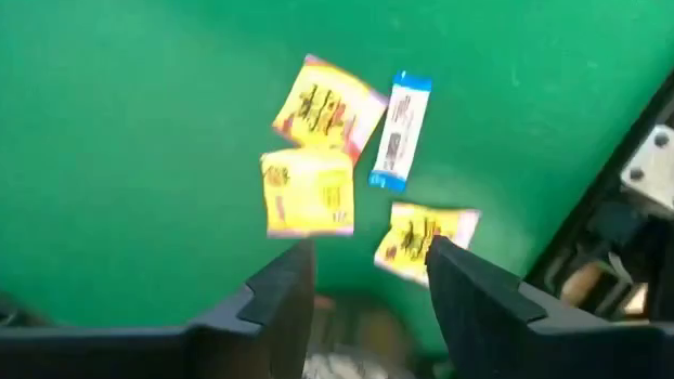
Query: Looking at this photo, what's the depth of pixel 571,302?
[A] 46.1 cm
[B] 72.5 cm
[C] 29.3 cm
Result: [C] 29.3 cm
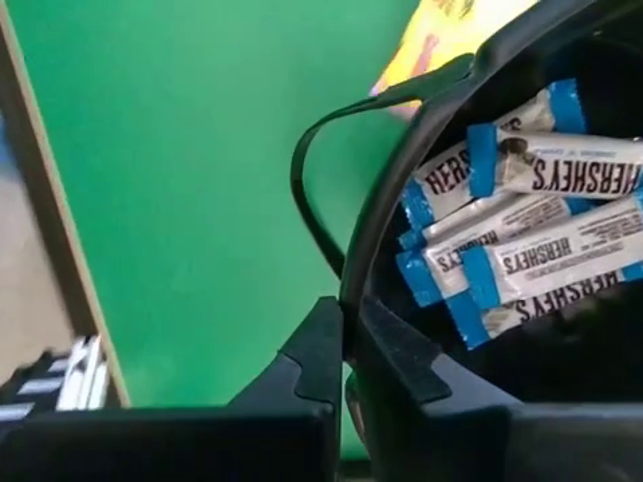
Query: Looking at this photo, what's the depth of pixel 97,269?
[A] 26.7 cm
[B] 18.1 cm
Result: [A] 26.7 cm
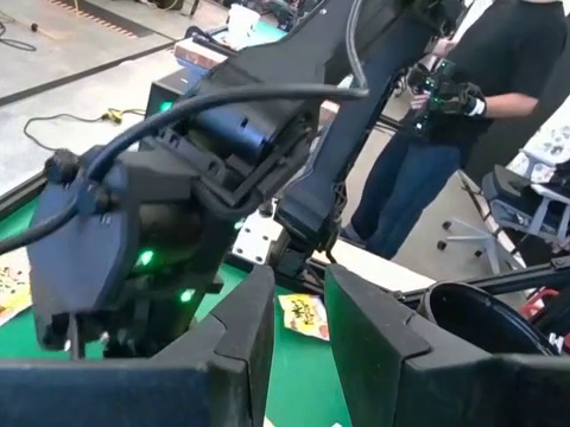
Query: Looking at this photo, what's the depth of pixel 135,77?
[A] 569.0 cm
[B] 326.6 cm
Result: [B] 326.6 cm
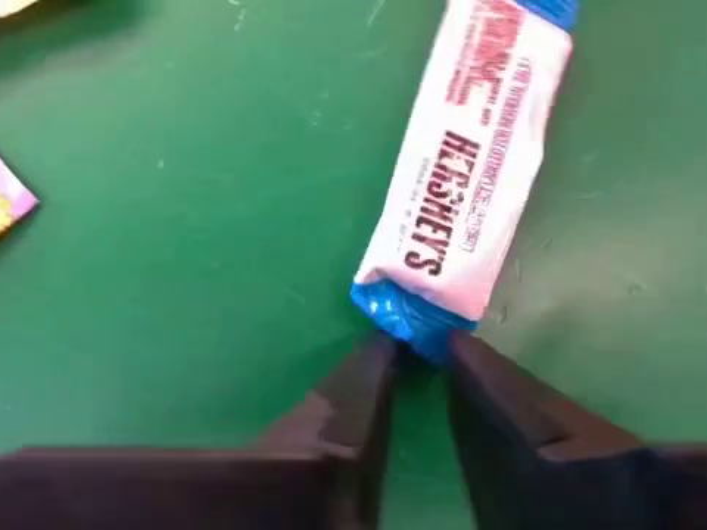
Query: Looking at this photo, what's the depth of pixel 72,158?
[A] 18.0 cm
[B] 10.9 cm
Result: [B] 10.9 cm
